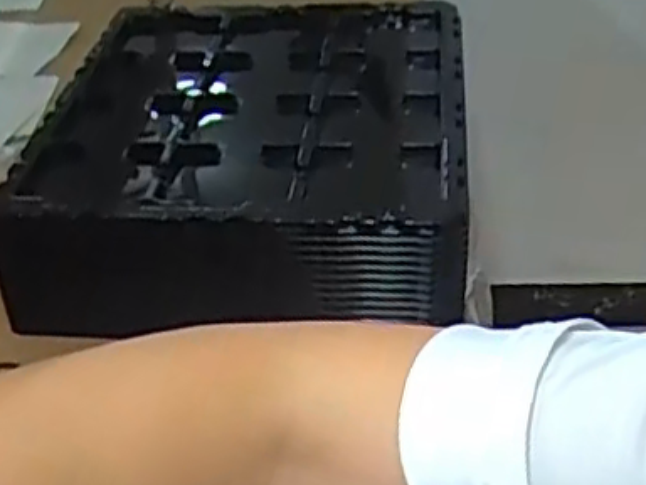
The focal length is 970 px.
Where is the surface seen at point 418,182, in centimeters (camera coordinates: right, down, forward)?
(7.3, -4.6, 74.7)

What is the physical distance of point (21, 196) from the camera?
0.678 meters

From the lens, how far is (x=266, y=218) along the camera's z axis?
0.648 metres

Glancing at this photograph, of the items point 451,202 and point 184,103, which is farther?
point 184,103

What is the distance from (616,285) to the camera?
1.731 meters

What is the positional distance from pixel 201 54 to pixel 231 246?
0.940 ft

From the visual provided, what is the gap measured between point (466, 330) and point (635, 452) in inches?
2.85

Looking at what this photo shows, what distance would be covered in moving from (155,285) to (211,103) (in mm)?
180

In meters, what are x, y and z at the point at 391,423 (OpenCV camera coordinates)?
(0.022, 0.059, 0.319)

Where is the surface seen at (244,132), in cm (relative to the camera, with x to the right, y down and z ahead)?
(-6.3, -8.8, 77.3)

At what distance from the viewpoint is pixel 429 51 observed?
85.9 cm

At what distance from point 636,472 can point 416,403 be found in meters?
0.068

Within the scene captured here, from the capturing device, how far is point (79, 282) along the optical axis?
0.707 meters

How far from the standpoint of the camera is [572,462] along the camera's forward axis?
276 millimetres

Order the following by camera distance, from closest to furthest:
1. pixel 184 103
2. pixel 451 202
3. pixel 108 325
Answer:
pixel 451 202 < pixel 108 325 < pixel 184 103

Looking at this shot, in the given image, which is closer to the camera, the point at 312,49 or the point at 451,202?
the point at 451,202

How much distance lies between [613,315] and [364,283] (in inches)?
47.03

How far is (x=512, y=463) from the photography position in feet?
0.938

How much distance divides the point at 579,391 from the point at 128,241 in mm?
455

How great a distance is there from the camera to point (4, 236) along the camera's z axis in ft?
2.259

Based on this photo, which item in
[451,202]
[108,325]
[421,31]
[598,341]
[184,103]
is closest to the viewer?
[598,341]

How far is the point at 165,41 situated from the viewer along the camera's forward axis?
3.055ft
